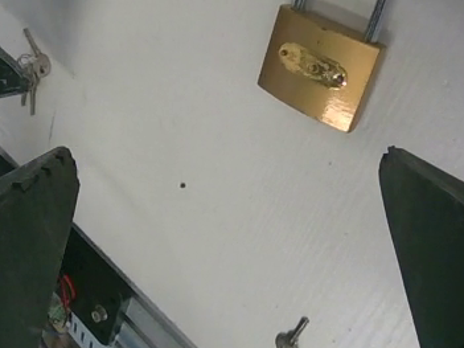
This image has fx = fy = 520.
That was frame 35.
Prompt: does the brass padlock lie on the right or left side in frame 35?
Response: right

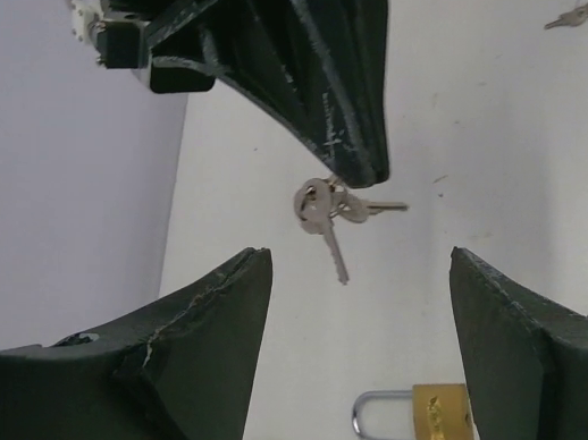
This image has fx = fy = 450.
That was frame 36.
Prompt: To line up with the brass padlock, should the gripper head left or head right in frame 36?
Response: right

